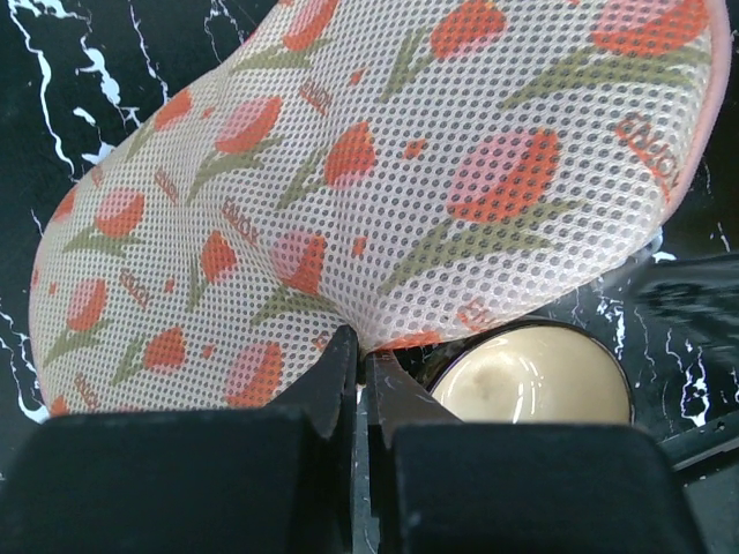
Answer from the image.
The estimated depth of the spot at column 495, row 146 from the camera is 4.5 inches.
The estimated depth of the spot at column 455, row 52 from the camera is 5.0 inches.
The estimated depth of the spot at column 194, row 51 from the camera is 9.4 inches.
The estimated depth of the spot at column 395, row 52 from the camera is 5.4 inches.
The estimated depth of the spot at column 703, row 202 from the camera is 12.1 inches.
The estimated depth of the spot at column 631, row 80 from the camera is 4.2 inches.
